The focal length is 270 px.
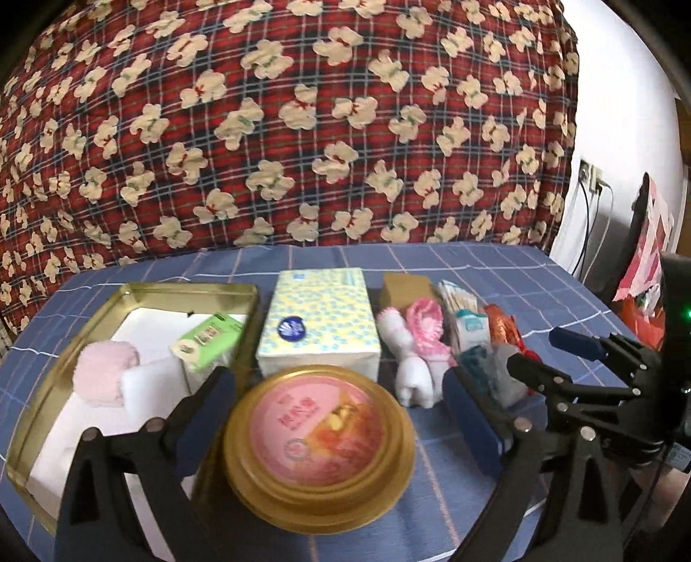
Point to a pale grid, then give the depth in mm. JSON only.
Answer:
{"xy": [497, 277], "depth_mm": 407}

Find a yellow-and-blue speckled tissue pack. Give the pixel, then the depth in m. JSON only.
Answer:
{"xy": [320, 320], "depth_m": 0.211}

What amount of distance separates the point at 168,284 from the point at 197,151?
0.725 feet

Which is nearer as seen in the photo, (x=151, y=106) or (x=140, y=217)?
(x=151, y=106)

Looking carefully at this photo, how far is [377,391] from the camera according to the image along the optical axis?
15.6cm

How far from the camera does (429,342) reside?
0.201m

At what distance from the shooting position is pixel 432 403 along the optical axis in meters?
0.184

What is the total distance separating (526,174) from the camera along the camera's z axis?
1.488 feet

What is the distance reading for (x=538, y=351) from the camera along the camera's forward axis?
249mm

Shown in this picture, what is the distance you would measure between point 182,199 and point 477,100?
1.896ft

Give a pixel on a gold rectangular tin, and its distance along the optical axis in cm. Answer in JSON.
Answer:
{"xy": [130, 290], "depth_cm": 25.5}

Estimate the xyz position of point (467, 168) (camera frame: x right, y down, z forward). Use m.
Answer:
(0.259, -0.255, 0.439)

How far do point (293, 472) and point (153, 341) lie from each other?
22.3 centimetres

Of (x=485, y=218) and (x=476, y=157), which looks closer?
(x=476, y=157)

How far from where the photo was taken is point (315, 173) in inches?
15.75

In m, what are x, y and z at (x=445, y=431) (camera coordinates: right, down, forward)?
(0.086, 0.109, 0.179)

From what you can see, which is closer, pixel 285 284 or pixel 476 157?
pixel 285 284

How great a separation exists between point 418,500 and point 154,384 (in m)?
0.200

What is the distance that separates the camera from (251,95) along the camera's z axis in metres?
0.294

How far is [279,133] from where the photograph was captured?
0.344 meters
